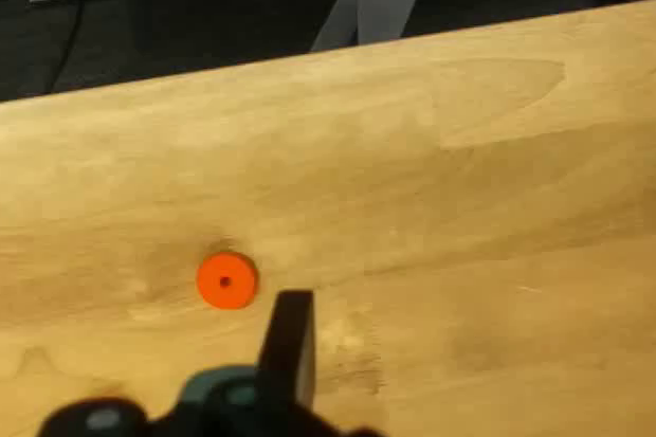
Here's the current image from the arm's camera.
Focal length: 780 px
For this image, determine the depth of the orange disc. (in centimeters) about 49 centimetres
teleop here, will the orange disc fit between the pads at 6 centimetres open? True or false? true
